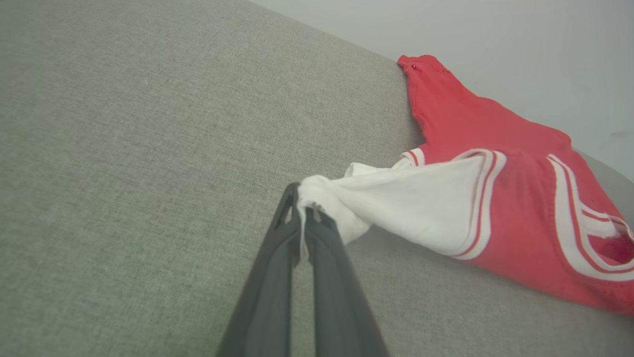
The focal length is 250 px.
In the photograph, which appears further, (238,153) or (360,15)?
(360,15)

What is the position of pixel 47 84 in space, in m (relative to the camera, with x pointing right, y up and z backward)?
(-0.194, 0.068, -0.165)

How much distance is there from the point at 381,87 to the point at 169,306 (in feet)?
0.959

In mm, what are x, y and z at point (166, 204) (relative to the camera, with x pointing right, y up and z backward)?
(-90, -15, -148)

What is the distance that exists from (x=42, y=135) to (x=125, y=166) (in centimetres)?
5.7

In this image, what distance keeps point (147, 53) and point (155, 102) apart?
0.066 metres

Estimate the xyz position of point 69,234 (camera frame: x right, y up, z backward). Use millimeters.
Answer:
(-131, -30, -126)

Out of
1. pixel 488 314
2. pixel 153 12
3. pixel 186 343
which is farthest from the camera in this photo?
pixel 153 12

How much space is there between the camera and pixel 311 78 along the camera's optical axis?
264 mm

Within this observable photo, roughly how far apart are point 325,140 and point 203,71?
4.95 inches

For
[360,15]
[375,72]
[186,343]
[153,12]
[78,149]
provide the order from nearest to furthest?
[186,343] < [78,149] < [153,12] < [375,72] < [360,15]

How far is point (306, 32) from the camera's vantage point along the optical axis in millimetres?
339

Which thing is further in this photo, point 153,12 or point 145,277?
point 153,12

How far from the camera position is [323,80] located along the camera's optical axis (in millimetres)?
268

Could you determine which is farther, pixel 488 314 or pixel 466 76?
pixel 466 76

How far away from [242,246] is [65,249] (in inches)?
3.53

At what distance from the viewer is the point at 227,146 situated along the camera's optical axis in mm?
181

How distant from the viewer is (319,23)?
51.4 centimetres

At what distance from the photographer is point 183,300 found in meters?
0.128

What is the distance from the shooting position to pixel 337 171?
19.9 cm

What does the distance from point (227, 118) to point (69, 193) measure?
10.8cm

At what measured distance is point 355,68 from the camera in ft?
1.024

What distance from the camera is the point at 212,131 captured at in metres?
0.184
